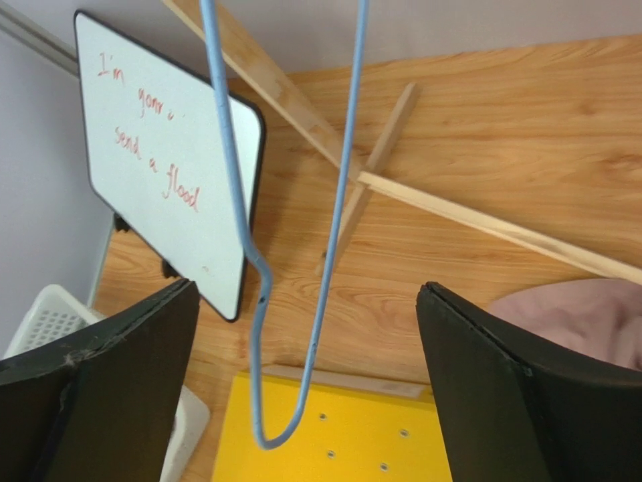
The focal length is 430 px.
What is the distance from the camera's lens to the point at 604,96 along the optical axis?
47.4cm

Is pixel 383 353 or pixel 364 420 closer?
pixel 364 420

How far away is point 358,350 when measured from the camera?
20.53 inches

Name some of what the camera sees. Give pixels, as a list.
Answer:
- blue hanger [266, 280]

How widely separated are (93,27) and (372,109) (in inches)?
15.75

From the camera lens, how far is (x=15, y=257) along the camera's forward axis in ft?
2.24

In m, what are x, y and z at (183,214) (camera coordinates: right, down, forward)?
(-0.184, -0.035, 0.570)

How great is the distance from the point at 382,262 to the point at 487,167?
0.543 ft

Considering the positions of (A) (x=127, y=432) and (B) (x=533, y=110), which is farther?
(B) (x=533, y=110)

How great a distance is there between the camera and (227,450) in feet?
1.51

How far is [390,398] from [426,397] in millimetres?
36

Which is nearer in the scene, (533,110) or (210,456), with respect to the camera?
(533,110)

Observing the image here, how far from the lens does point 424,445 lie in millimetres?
388

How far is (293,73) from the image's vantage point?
668mm

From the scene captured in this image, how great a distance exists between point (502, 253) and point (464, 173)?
0.346 ft

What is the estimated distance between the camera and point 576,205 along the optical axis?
0.46 meters

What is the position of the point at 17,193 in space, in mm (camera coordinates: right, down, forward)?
(-496, -78, 679)

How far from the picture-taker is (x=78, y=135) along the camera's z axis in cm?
76.3
